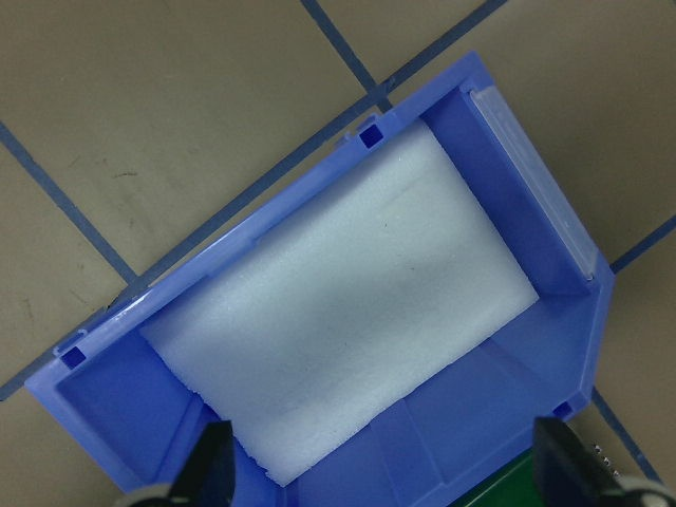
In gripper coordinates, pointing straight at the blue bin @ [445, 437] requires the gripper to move down.
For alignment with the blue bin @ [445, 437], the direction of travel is right.
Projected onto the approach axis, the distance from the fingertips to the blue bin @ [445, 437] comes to 14.8 cm.
